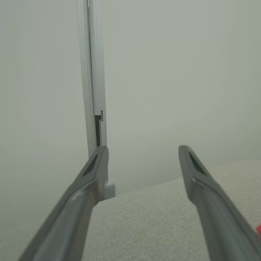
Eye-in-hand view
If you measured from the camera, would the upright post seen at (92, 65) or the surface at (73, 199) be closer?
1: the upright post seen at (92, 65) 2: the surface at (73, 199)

2: the surface at (73, 199)

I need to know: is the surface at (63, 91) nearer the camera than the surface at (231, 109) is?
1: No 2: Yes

2: Yes

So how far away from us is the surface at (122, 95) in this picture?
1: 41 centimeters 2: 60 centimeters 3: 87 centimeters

2: 60 centimeters

